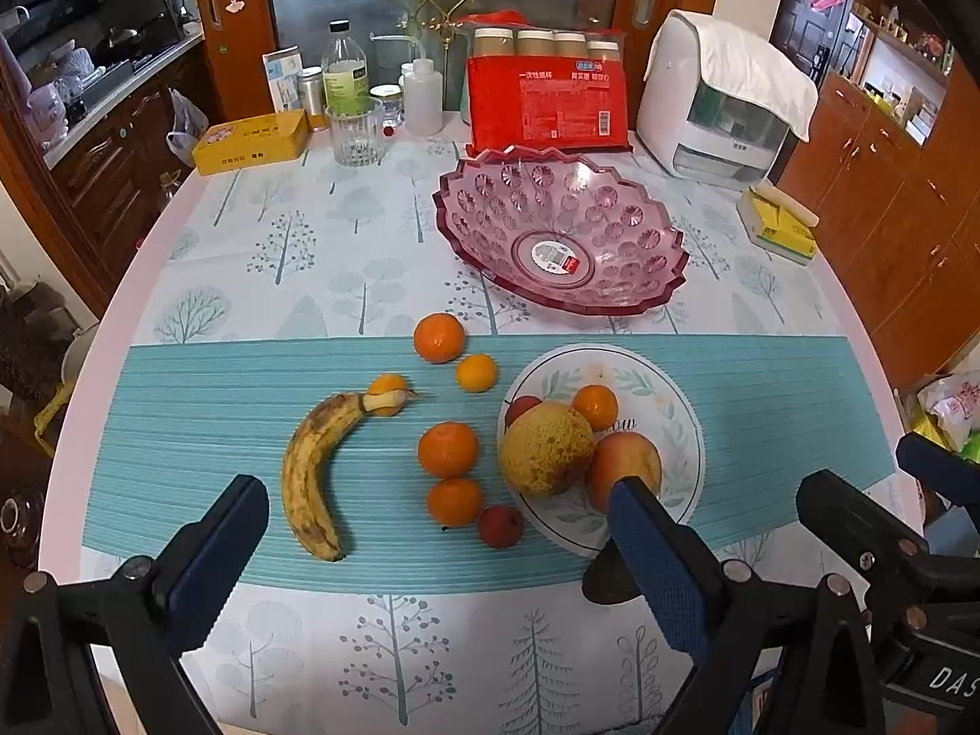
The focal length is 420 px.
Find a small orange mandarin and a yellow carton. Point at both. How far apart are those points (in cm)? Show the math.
Small orange mandarin: at (436, 336), depth: about 35.3 cm
Yellow carton: at (274, 136), depth: about 53.8 cm
Difference across the image: about 40.4 cm
Depth difference = 53.8 - 35.3 = 18.5 cm
Distance = sqrt(difference across the image^2 + depth difference^2) = sqrt(40.4^2 + 18.5^2) = 44.4 cm
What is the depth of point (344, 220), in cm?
48.7
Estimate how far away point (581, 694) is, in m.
0.226
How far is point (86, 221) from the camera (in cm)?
95.7
